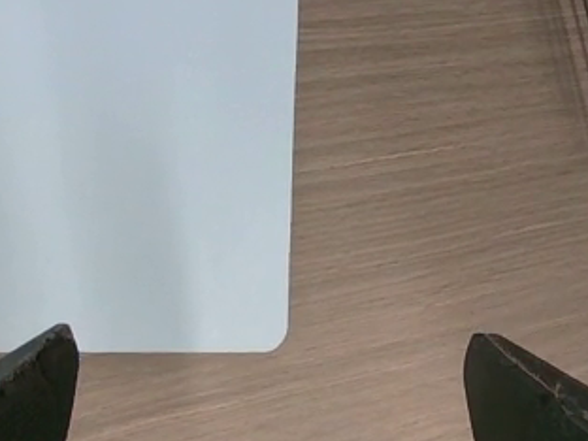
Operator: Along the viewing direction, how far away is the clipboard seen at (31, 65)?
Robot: roughly 326 millimetres
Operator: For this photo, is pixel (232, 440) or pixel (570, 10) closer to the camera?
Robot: pixel (232, 440)
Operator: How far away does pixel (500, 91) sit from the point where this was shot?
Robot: roughly 419 millimetres
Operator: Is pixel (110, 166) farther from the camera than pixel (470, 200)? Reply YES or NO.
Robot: NO
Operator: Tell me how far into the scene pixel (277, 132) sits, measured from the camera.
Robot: roughly 355 millimetres
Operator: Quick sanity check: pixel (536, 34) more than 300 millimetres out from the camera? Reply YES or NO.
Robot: YES
